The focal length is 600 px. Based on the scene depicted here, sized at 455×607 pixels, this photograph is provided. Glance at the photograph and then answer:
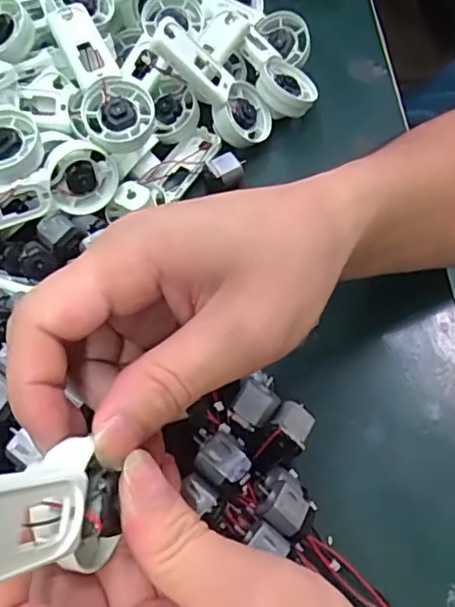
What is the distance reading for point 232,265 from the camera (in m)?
0.191

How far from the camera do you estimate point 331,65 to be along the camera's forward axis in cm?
42.4

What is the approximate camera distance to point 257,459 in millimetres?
279

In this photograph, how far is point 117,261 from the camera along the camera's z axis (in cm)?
18.5

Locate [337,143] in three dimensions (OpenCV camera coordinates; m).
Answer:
(0.076, -0.110, 0.418)

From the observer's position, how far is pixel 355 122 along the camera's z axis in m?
0.424

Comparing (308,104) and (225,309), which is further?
(308,104)

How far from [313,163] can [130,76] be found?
13.3 centimetres

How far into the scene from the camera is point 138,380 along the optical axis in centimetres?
18.6

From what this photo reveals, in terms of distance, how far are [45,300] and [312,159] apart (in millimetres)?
273

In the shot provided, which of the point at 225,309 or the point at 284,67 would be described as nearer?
the point at 225,309

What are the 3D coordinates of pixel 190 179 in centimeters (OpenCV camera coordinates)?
(-2.3, -7.8, 38.0)

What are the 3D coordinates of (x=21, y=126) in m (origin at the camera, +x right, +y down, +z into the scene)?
(-0.111, -0.095, 0.324)

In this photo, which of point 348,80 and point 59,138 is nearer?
point 59,138

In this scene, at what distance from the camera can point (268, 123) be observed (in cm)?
40.1

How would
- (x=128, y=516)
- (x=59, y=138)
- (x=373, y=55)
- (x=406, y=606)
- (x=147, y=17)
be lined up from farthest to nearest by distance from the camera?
1. (x=373, y=55)
2. (x=147, y=17)
3. (x=59, y=138)
4. (x=406, y=606)
5. (x=128, y=516)

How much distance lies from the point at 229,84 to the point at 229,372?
24.5 centimetres

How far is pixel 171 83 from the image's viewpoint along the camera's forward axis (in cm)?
38.7

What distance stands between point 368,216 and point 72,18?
0.744ft

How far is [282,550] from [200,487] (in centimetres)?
4.3

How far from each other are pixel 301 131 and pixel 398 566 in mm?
273

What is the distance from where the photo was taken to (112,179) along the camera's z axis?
34.8 cm

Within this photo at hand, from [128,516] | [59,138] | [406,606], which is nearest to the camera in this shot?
[128,516]
